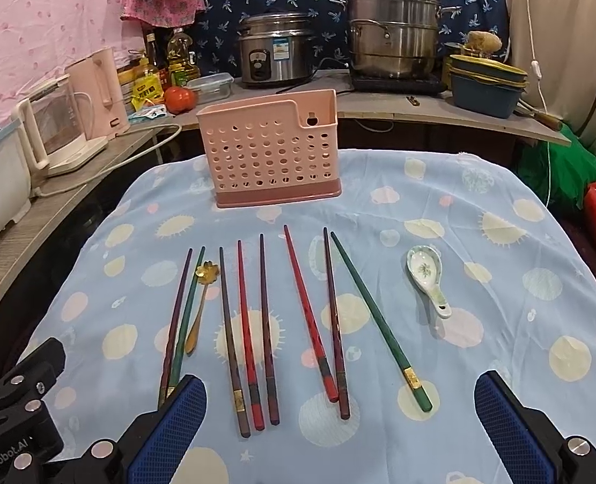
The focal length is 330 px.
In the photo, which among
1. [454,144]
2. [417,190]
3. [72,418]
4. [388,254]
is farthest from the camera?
[454,144]

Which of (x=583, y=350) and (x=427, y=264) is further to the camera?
(x=427, y=264)

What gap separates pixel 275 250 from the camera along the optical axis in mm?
394

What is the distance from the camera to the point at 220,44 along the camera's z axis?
48.02 inches

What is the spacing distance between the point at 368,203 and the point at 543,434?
1.345 feet

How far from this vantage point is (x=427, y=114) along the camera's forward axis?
721mm

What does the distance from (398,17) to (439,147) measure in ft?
1.323

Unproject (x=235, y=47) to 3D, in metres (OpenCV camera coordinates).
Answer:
(-0.285, -0.826, 1.222)

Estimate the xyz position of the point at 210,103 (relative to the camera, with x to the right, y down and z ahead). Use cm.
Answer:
(-28.2, -43.4, 95.5)

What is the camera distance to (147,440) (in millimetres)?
71

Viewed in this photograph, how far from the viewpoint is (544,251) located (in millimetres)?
313

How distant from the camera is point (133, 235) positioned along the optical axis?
0.464 m

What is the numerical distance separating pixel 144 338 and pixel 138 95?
931 millimetres

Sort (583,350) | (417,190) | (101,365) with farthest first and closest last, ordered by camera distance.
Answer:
(417,190), (101,365), (583,350)

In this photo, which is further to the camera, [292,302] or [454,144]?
[454,144]

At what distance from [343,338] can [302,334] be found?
38 millimetres

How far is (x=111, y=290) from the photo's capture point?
37.4 cm

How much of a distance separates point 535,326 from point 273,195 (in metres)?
0.373

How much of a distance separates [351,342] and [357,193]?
0.844ft

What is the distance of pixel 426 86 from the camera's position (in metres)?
0.851

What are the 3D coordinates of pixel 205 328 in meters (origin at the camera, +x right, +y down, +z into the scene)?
(-0.093, 0.082, 0.313)

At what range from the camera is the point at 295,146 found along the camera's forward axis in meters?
0.435

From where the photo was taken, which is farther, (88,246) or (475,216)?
(88,246)
